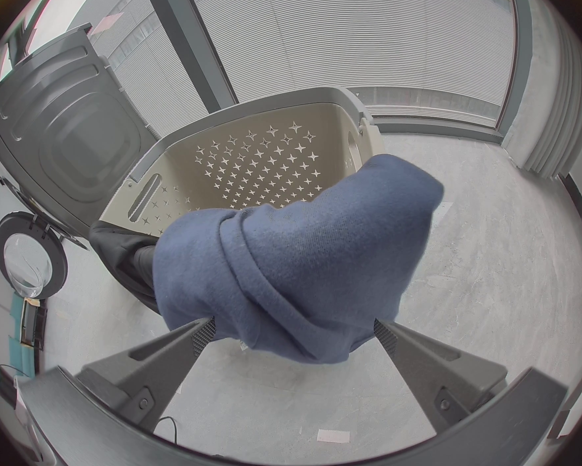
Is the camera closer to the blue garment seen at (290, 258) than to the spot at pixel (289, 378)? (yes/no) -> yes
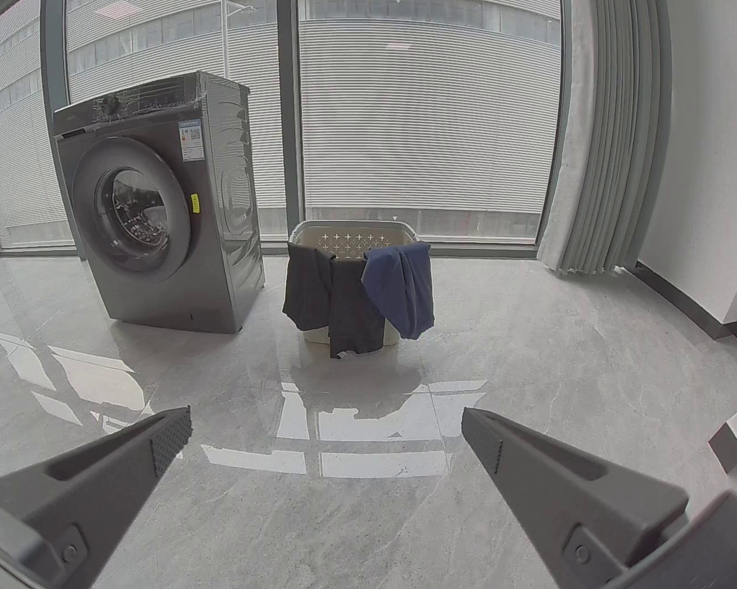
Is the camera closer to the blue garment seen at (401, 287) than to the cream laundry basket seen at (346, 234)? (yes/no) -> yes
